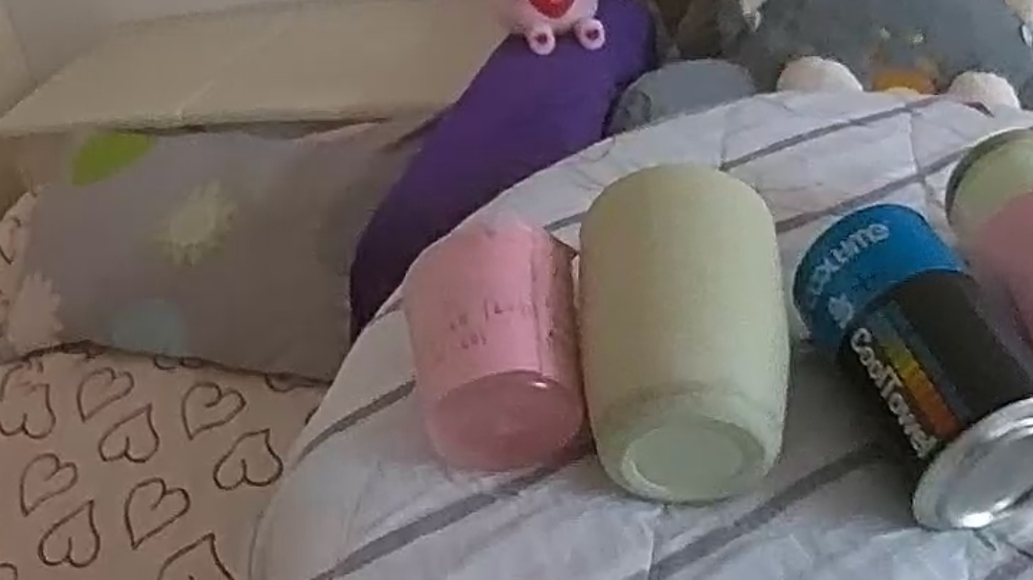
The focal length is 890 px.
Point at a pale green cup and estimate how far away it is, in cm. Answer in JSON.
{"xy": [686, 327], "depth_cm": 28.0}
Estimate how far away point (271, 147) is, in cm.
107.0
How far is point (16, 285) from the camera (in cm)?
109.0
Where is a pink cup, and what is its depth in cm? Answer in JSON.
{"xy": [488, 344], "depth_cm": 29.2}
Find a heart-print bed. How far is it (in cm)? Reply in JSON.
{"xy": [46, 471], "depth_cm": 92.7}
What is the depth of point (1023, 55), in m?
0.855
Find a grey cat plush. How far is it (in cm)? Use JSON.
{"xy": [881, 25], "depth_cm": 86.6}
